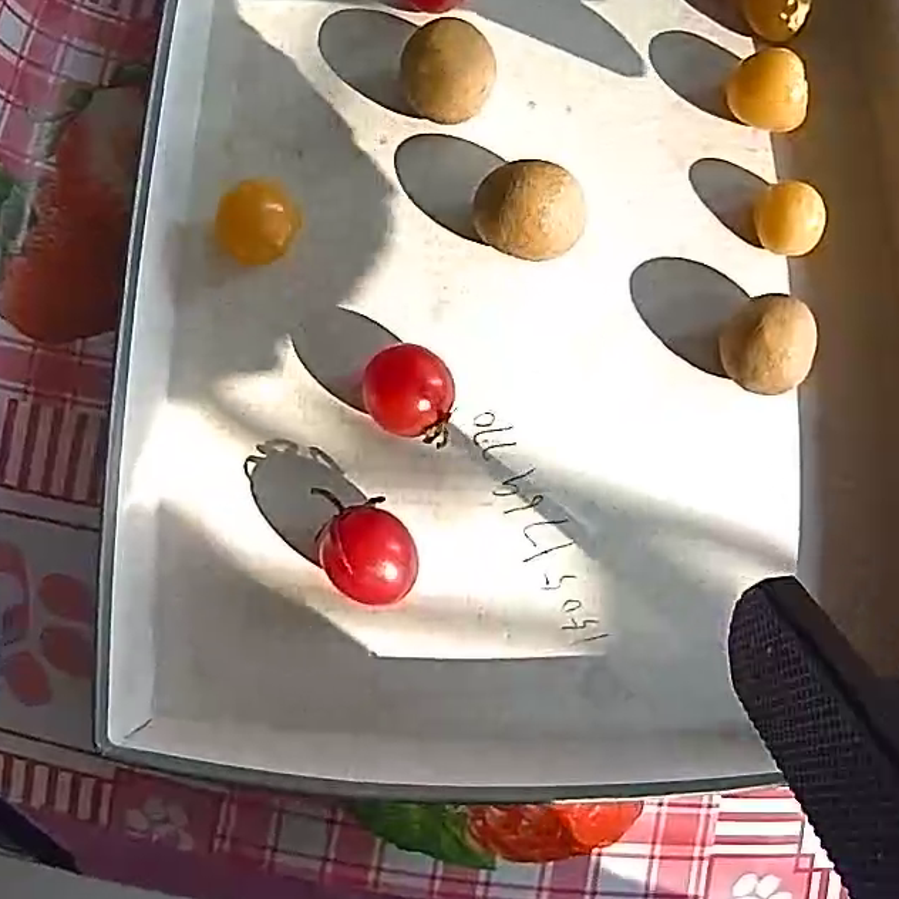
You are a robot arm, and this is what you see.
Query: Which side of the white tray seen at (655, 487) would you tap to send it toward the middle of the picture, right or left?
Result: right
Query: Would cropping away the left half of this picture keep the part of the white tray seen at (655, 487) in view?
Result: yes
